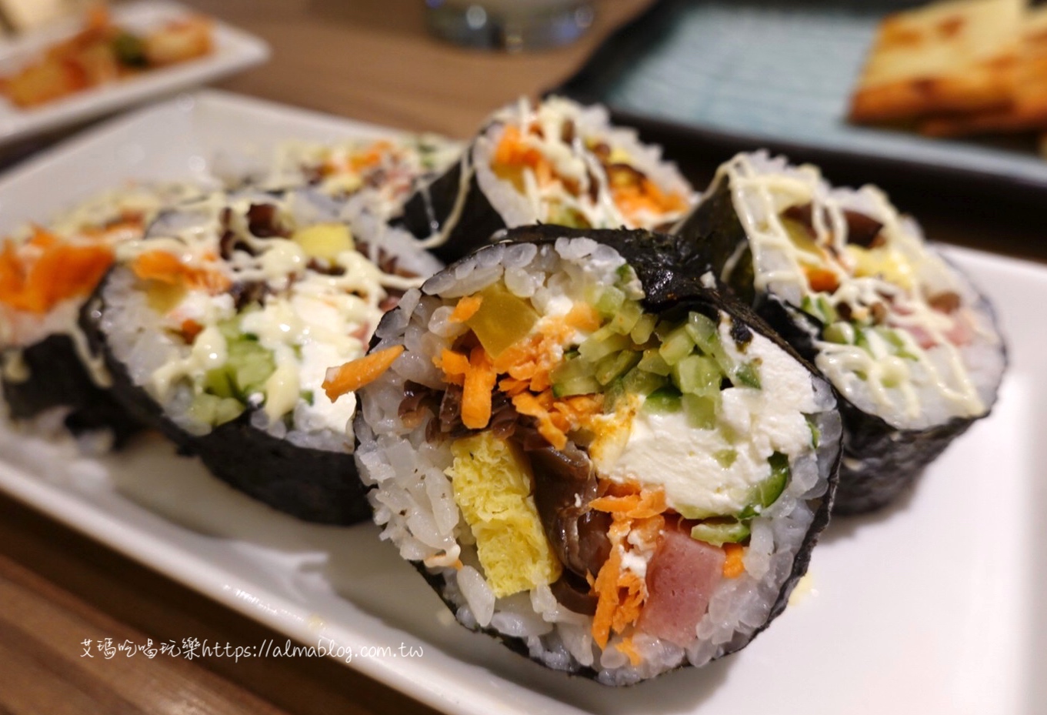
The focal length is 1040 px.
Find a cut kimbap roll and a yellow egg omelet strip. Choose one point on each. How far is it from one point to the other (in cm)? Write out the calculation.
Cut kimbap roll: at (596, 452), depth ~ 12.0 cm
Yellow egg omelet strip: at (501, 514), depth ~ 12.2 cm
Difference across the image ~ 1.3 cm
Depth difference = 12.2 - 12.0 = 0.2 cm
Straight-line distance = sqrt(difference across the image**2 + depth difference**2) = sqrt(1.3**2 + 0.2**2) = 1.3 cm
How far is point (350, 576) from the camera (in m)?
0.146
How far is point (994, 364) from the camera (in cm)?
14.8
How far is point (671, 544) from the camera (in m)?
0.118
